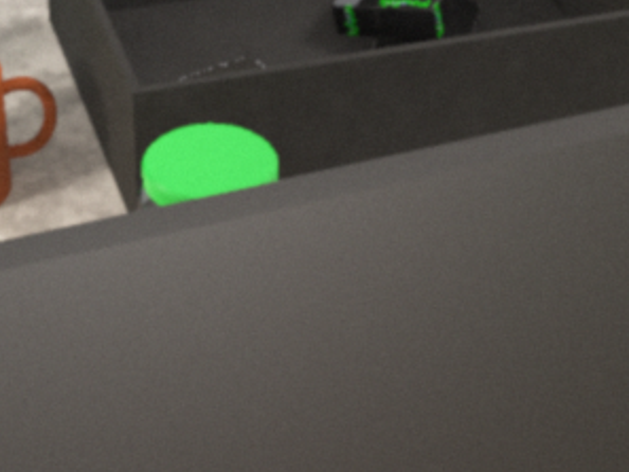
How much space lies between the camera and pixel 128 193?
1.394 metres

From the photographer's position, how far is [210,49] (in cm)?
157.6

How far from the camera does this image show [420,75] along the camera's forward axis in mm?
1376

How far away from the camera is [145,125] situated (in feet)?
4.366

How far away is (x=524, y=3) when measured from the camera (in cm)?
164.0

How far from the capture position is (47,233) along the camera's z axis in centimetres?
84.7

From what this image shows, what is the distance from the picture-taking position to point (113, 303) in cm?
85.9
